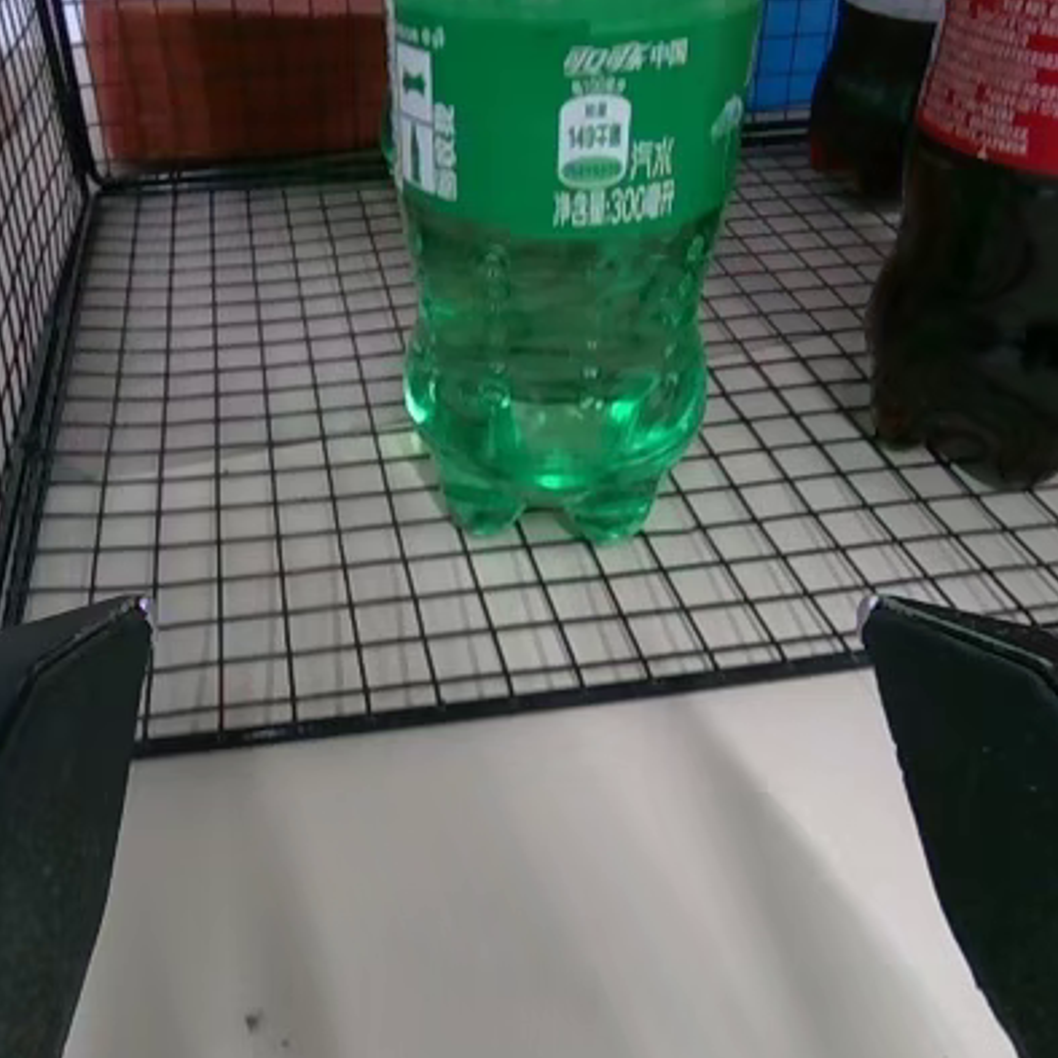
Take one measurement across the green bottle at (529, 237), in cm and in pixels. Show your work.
Physical size ≈ 5.2 cm
Edges: (409, 237), (712, 237)
Size in pixels = 712 - 409 = 303 px
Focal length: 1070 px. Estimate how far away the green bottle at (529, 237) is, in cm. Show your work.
Depth = focal length * physical size / size in pixels = 1070 * 5.2 / 303 = 18.4 cm
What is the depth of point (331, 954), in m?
0.16
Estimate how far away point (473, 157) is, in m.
0.17
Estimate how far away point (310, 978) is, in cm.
15.7
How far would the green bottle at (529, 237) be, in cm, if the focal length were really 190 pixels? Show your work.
Depth = focal length * physical size / size in pixels = 190 * 5.2 / 303 = 3.3 cm
